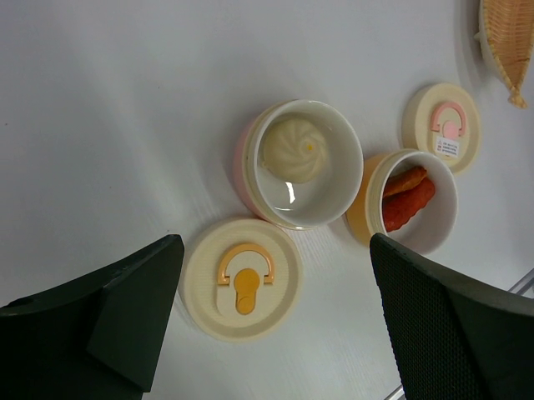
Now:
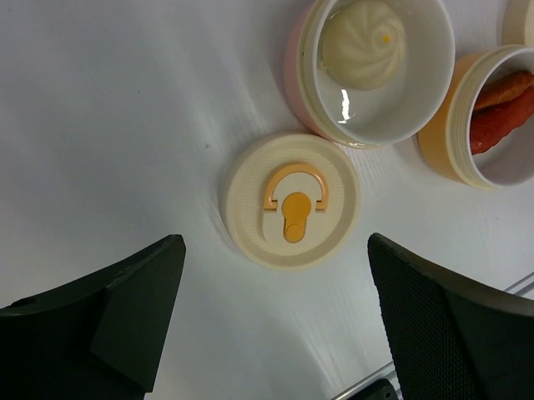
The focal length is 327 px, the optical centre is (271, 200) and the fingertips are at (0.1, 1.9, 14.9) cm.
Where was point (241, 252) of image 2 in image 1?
[198, 326]
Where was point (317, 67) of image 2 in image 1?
[260, 166]
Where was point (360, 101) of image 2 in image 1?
[295, 191]
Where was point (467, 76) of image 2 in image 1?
[376, 171]
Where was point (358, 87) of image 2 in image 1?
[293, 181]
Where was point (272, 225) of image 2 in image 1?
[225, 299]
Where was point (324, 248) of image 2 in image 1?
[273, 318]
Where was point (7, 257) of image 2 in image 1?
out of view
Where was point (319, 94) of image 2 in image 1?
[261, 189]
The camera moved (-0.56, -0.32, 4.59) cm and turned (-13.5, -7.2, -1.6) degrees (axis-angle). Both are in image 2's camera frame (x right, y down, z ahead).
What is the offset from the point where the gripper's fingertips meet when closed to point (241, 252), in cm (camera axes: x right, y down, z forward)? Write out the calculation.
Match in image 1: (198, 326)
Lens distortion: small
With the camera's turn undone = (198, 326) rotated by (13.5, 7.2, 1.6) degrees = (241, 241)
Shift in y = 241 − 252 = -11 px
Pixels from centre = 241 − 200 = 41 px
Depth = (focal length × move down − pixels from centre × move ahead) ÷ shift = (327 × (-0.32) − 41 × 4.59) ÷ (-11) = (-104.64 − 188.19) ÷ (-11) = -292.83 ÷ (-11) = 26.6 cm
Right of the camera = (x − centre x) × depth ÷ focal length = (241 − 271) × 26.6 ÷ 327 = -2.4 cm
Down from the camera = (y − centre y) × depth ÷ focal length = (252 − 200) × 26.6 ÷ 327 = 4.2 cm
Offset = (right, down, depth) − fingertips = (-2.4, 4.2, 26.6) − (0.1, 1.9, 14.9) = (-2.5, 2.3, 11.7) cm
If I closed now, would that point be between the fingertips? no
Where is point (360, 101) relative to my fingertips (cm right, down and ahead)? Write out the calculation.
Match in image 1: (295, 191)
Lens distortion: small
With the camera's turn undone = (295, 191) rotated by (13.5, 7.2, 1.6) degrees = (340, 112)
Shift in x = 340 − 360 = -20 px
Pixels from centre = 340 − 271 = 69 px
Depth = (focal length × move right − pixels from centre × move ahead) ÷ shift = (327 × (-0.56) − 69 × 4.59) ÷ (-20) = (-183.12 − 316.71) ÷ (-20) = -499.83 ÷ (-20) = 25.0 cm
Right of the camera = (x − centre x) × depth ÷ focal length = (360 − 271) × 25.0 ÷ 327 = 6.8 cm
Down from the camera = (y − centre y) × depth ÷ focal length = (101 − 200) × 25.0 ÷ 327 = -7.6 cm
Offset = (right, down, depth) − fingertips = (6.8, -7.6, 25.0) − (0.1, 1.9, 14.9) = (6.7, -9.5, 10.1) cm
If I closed now, would that point be between the fingertips? no
